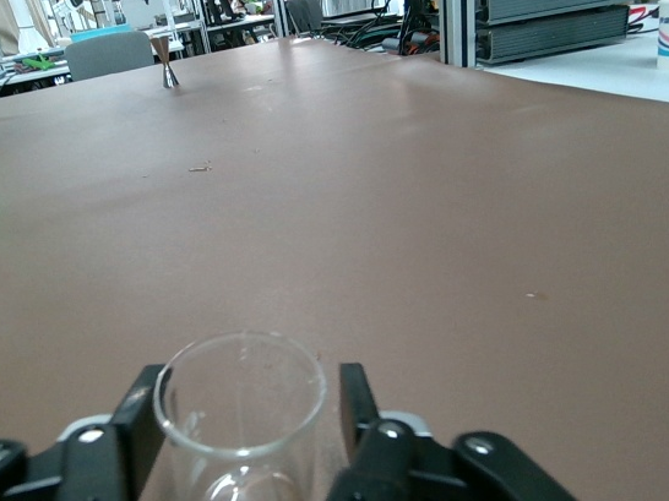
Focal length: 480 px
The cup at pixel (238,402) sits 16.5 centimeters from the camera.
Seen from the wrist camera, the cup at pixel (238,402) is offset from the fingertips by 0.6 centimeters to the left.
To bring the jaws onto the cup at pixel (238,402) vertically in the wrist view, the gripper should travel 0.8 centimeters down.
